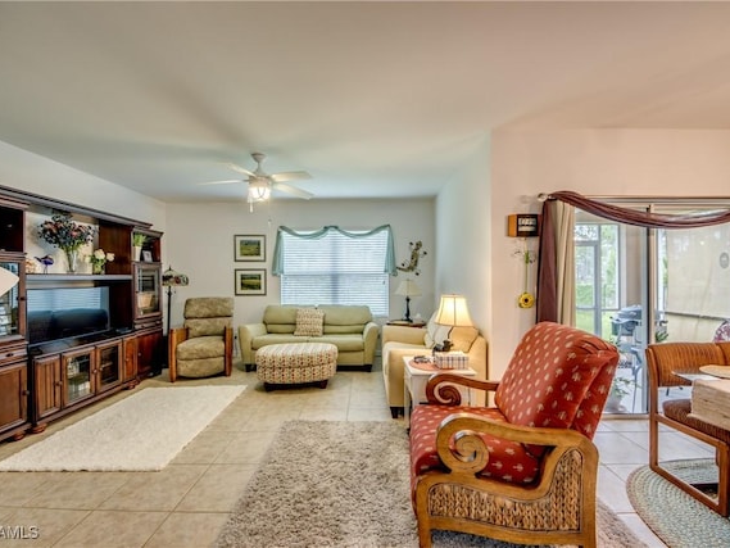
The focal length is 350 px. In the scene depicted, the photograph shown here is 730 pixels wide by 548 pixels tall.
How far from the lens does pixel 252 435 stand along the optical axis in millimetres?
2910

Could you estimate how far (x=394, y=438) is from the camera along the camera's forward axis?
2834 mm

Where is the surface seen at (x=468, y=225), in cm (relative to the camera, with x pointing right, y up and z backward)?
(108, 51, -368)

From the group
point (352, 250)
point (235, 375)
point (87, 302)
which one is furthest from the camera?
point (352, 250)

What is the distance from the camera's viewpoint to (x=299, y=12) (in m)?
1.62

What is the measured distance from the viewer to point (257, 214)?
5.80 m

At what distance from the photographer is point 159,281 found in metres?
4.84

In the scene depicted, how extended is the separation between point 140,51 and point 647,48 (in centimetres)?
275

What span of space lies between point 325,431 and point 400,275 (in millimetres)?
3300

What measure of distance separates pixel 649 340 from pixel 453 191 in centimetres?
246

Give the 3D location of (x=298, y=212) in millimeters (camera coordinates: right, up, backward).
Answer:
(-1108, 1022, -5806)

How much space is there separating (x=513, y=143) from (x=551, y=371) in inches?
83.8

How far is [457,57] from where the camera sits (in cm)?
197

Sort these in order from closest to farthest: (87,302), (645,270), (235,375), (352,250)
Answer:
(645,270) < (87,302) < (235,375) < (352,250)

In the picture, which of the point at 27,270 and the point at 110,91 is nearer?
the point at 110,91

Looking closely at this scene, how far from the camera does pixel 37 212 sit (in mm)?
3471

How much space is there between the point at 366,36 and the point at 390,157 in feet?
6.17

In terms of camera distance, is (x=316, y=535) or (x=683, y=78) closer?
(x=316, y=535)

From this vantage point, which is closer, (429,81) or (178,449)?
(429,81)

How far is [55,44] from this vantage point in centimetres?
181

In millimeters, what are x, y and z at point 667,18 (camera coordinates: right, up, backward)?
(1458, 1230, -1709)

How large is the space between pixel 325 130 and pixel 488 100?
128 cm

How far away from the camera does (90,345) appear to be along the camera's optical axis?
11.4 feet
